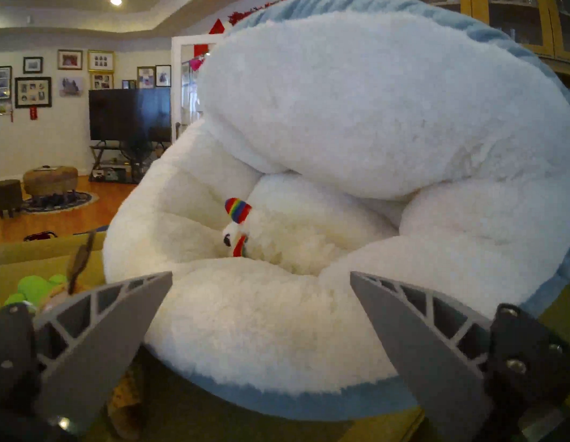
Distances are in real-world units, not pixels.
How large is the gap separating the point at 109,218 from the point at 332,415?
291.0 cm

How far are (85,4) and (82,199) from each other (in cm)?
282.9

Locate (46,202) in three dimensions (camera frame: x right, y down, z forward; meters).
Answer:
(-2.822, -0.193, 2.579)

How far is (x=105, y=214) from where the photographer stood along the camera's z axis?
2519mm

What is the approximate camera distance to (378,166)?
7.52 inches

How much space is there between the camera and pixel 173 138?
10.945 ft

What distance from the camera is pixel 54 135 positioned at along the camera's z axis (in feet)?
11.32

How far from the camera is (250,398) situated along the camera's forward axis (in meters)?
0.15

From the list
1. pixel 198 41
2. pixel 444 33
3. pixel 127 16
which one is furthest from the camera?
pixel 127 16

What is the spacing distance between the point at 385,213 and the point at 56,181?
3.51 meters

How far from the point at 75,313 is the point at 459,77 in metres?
0.19

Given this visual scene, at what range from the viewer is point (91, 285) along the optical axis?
34.0cm

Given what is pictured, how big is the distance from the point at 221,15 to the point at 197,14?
1.274 ft

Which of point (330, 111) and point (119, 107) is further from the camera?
point (119, 107)

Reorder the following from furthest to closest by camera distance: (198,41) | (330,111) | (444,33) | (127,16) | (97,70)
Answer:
(97,70), (127,16), (198,41), (330,111), (444,33)

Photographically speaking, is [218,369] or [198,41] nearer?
[218,369]

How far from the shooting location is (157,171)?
40.3 cm

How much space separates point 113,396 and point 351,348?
0.18 m

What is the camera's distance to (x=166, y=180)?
384 mm

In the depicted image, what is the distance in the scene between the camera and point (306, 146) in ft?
0.74

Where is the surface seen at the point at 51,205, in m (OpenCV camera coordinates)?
(-2.722, -0.153, 2.564)

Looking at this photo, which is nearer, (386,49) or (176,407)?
(386,49)

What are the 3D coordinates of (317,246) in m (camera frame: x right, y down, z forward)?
(0.033, 0.025, 0.261)
